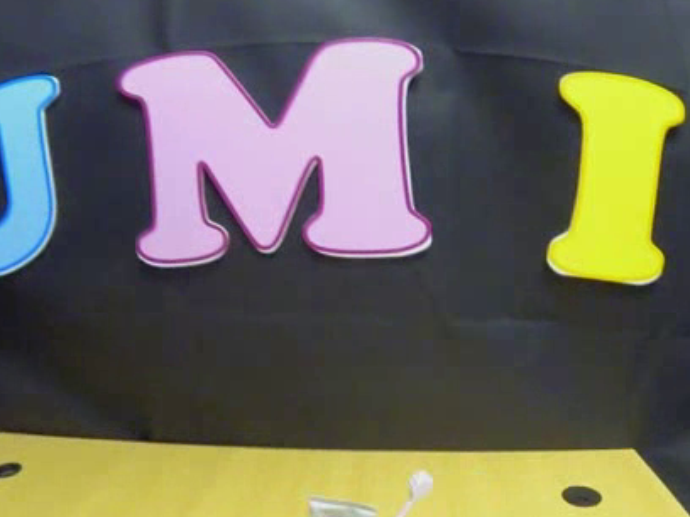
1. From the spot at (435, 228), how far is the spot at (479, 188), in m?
0.080 metres.
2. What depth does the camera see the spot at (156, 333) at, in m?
0.704 metres.
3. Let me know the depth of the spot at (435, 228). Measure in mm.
662 millimetres.
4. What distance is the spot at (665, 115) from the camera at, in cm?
61.5 centimetres.
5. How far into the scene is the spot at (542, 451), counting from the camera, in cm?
72.8 centimetres.
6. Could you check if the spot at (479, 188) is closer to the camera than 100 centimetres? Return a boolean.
True
